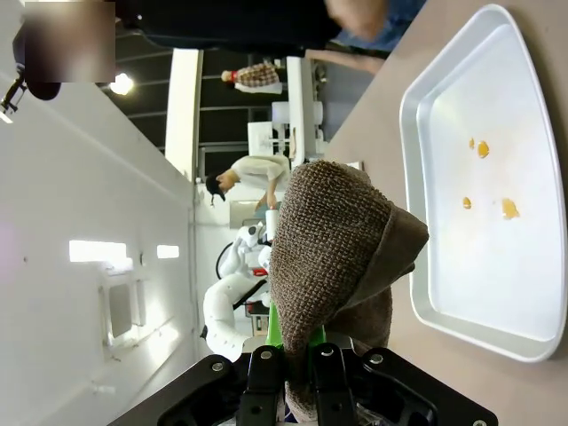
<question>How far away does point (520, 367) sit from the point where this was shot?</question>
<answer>Roughly 0.246 meters.</answer>
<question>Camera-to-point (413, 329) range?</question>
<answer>Roughly 0.522 meters.</answer>
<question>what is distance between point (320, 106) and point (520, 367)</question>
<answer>Roughly 4.514 meters.</answer>
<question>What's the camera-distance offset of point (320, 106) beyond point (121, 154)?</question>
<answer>Roughly 1.239 meters.</answer>
